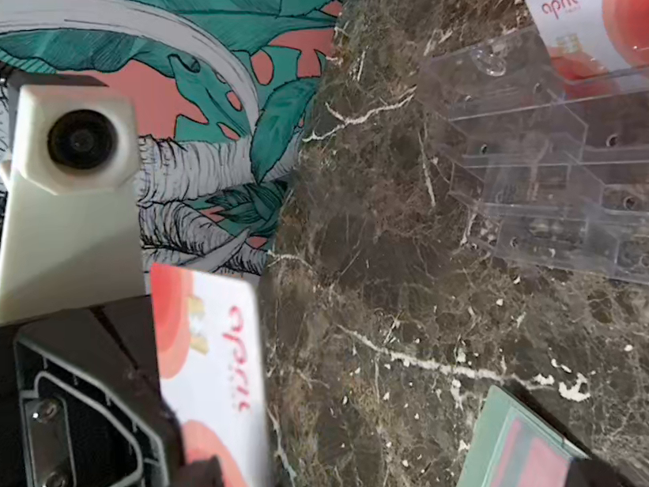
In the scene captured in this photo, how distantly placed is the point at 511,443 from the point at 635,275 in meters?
0.12

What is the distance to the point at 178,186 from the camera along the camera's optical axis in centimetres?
78.1

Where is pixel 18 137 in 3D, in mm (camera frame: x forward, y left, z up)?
(182, 97, 33)

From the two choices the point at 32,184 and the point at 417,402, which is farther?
the point at 417,402

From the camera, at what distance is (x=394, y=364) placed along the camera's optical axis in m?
0.46

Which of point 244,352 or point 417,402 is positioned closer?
point 244,352

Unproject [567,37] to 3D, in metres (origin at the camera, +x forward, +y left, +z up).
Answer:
(0.234, -0.116, 0.091)

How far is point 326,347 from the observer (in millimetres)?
580

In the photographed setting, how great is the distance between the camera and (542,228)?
13.46 inches

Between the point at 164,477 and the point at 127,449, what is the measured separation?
5.4cm

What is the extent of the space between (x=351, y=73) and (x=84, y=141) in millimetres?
526

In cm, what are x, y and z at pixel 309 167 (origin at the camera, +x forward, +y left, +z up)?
(73.5, 1.7, 10.0)

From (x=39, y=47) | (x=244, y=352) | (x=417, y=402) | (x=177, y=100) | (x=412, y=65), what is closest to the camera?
(x=244, y=352)

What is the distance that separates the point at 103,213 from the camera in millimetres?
203

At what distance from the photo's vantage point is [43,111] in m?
0.18

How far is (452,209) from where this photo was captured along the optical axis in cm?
43.5

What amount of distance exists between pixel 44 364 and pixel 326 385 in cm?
40.9

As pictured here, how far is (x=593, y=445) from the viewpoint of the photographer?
286 mm

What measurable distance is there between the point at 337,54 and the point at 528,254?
0.47 meters

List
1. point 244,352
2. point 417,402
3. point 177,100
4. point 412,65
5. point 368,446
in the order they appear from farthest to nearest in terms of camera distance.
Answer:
point 177,100, point 412,65, point 368,446, point 417,402, point 244,352

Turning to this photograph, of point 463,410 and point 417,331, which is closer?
point 463,410

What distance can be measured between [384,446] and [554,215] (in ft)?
0.76

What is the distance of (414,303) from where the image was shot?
45.5cm
